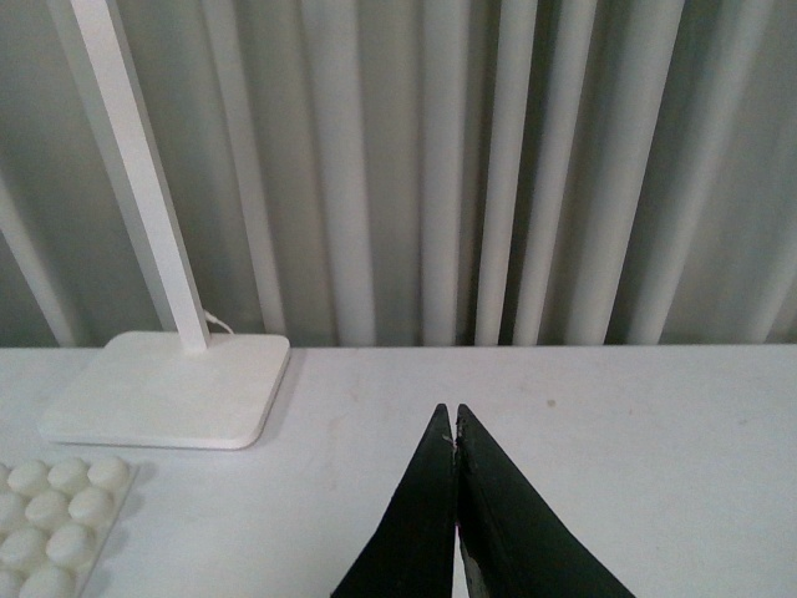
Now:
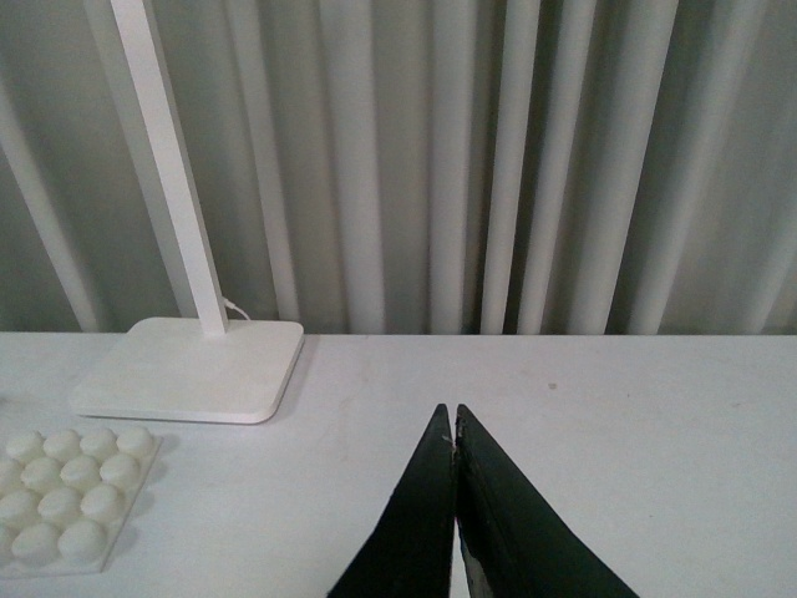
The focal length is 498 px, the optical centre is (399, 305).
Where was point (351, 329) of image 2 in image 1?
[340, 342]
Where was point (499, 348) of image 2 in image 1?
[496, 360]
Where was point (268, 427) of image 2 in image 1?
[251, 453]
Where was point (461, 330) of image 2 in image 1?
[455, 342]
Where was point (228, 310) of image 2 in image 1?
[209, 324]
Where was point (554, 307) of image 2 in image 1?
[552, 316]
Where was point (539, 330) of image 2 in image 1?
[536, 341]
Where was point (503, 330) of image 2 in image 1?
[499, 342]
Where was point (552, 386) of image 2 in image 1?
[550, 403]
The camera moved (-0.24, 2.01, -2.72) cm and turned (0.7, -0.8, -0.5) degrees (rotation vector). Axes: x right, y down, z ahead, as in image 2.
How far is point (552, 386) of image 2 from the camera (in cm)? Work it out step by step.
Match in image 1: (550, 403)
Lens distortion: small
With the camera's turn undone = (550, 403) rotated by (-0.7, 0.8, 0.5) degrees = (557, 411)
Shift in y = 411 - 386 = 25 px
Pixels from centre = 411 - 305 = 106 px
Depth = (focal length * move down - pixels from centre * move ahead) / shift = (498 * 2.01 - 106 * (-2.72)) / 25 = (1000.98 - (-288.32)) / 25 = 1289.3 / 25 = 51.6 cm
